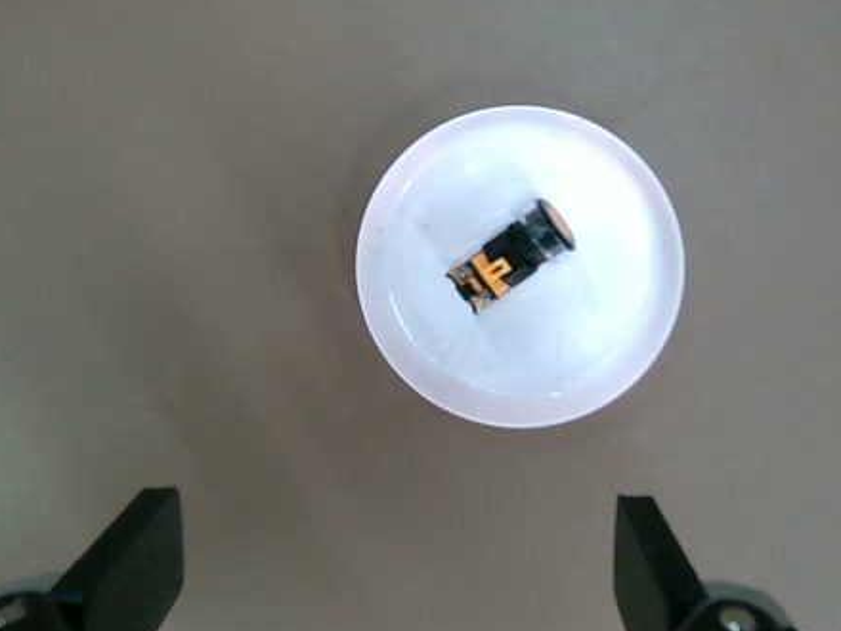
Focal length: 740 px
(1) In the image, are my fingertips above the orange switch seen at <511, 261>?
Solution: no
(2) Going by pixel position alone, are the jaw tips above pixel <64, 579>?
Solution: yes
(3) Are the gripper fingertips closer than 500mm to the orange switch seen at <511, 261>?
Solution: yes
